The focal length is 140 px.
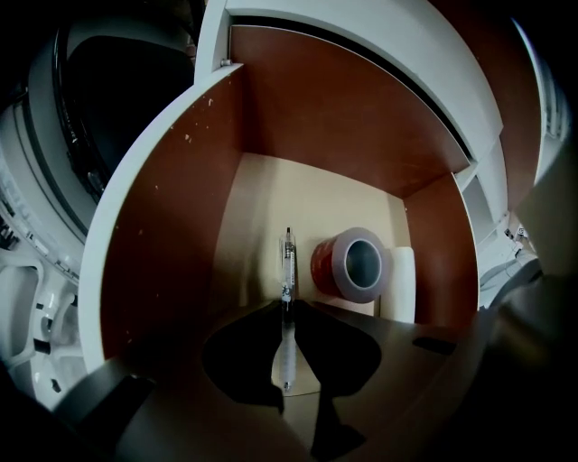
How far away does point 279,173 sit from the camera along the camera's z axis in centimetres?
15.2

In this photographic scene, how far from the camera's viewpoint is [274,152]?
15.0 centimetres

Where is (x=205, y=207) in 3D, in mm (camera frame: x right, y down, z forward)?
(-56, -17, 83)

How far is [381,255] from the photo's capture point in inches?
4.20

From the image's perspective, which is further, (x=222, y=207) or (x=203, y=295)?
(x=222, y=207)

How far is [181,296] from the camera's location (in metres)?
0.063

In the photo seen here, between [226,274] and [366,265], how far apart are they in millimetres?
128

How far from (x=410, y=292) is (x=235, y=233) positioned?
0.666 ft

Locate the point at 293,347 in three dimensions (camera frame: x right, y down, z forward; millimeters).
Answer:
(4, 114, 112)

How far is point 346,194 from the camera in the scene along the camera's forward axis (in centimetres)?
16.8

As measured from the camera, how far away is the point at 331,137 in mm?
123

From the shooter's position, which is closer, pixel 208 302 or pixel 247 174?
pixel 208 302

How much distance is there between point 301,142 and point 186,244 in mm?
145

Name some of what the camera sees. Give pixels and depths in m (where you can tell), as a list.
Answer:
- open drawer (172, 235): 0.051 m
- clear pen (287, 263)
- red tape roll (351, 264)

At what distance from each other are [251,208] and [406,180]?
0.221m

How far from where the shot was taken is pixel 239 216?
129 mm

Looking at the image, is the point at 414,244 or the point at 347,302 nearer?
the point at 347,302

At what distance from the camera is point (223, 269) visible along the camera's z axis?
4.45 inches
